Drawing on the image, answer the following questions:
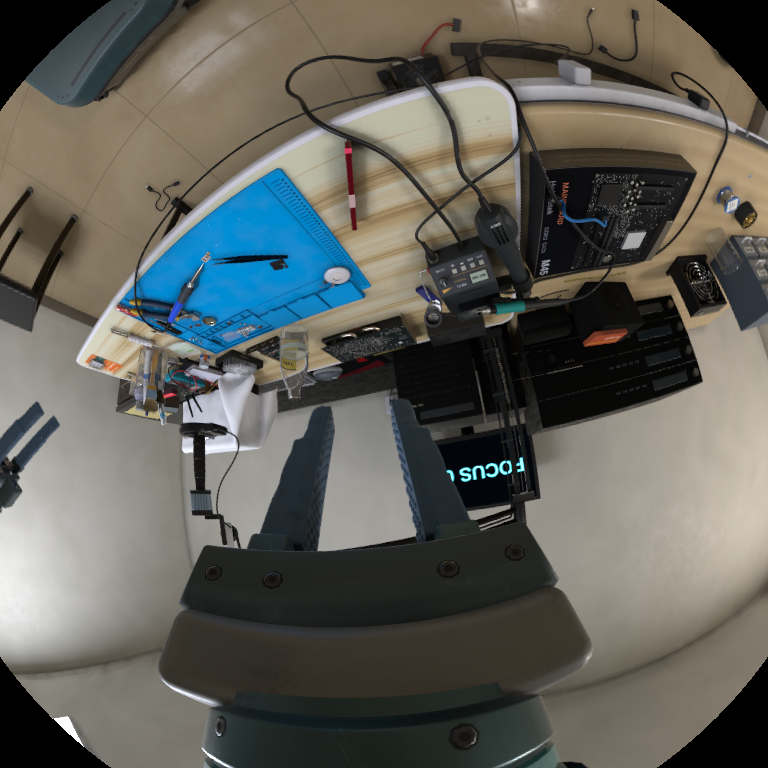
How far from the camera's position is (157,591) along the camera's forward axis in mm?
1221

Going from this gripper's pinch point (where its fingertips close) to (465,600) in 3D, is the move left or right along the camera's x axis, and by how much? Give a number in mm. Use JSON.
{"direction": "right", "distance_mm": 28}

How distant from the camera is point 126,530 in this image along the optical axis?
1.213m

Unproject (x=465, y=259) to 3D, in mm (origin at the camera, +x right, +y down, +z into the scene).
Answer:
(121, -185, 383)

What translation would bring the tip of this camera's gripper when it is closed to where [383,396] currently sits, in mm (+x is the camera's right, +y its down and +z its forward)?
(10, 42, 1209)

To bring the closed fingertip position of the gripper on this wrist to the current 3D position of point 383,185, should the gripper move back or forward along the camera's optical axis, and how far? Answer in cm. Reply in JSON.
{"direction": "forward", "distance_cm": 12.1}

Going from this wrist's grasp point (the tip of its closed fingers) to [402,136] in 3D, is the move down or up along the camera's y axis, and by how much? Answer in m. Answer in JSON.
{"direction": "up", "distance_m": 0.283}

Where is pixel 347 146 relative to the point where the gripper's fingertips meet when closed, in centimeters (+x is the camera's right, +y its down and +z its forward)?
(-2.4, -25.6, 4.6)

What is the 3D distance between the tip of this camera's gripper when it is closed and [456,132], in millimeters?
298

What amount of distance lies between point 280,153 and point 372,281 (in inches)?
11.10

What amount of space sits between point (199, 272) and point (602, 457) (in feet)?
4.742

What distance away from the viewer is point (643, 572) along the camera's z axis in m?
0.697

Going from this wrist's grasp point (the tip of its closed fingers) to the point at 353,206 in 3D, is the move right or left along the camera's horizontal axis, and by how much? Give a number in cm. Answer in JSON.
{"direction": "left", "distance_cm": 2.3}

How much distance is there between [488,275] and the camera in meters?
0.389

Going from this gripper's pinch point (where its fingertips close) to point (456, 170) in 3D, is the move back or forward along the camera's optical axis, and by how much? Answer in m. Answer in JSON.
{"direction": "forward", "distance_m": 0.101}

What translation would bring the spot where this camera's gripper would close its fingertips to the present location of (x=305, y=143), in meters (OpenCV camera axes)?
(-0.070, -0.273, 0.050)

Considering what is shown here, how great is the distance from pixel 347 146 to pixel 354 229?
0.122m

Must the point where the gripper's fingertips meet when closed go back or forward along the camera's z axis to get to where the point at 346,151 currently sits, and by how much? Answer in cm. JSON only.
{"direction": "forward", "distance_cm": 5.0}

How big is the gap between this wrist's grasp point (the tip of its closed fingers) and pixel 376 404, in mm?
1215

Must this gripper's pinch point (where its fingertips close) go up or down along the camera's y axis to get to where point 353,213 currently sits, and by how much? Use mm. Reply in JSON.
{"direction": "up", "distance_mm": 227}
